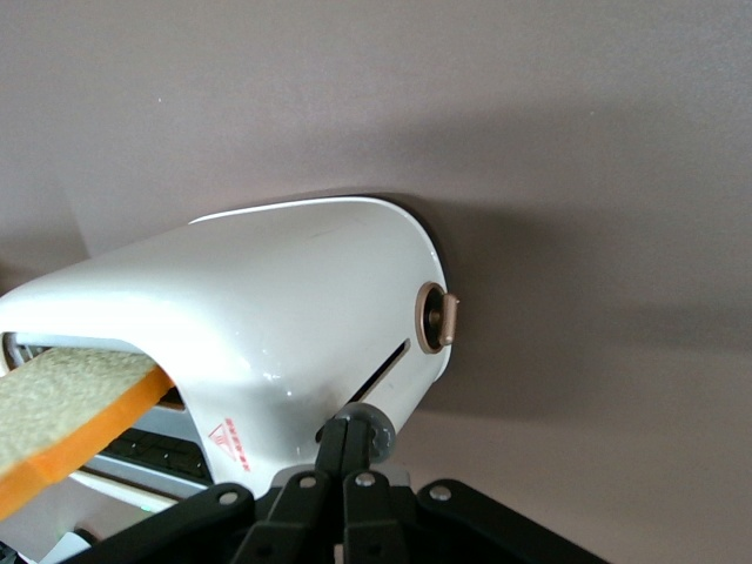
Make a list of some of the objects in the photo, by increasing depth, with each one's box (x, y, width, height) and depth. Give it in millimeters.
1. white toaster: [0, 197, 456, 300]; 165 mm
2. yellow sponge: [0, 348, 173, 171]; 193 mm

